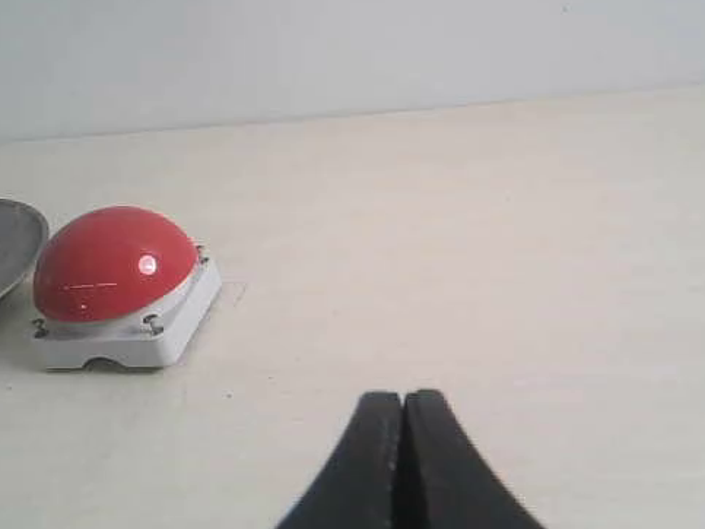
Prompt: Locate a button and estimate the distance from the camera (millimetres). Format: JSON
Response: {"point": [117, 273], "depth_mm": 397}

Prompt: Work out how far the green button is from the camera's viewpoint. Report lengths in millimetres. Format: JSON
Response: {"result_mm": null}

